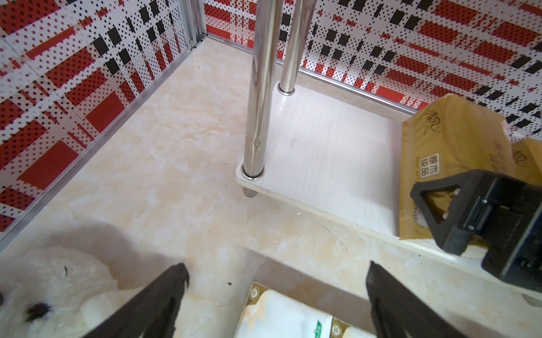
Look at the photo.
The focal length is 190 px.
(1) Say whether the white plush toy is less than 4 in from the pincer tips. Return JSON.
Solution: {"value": false}
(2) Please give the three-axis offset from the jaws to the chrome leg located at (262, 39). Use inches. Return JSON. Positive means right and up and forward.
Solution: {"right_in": -0.2, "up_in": 3.9, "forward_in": 2.4}
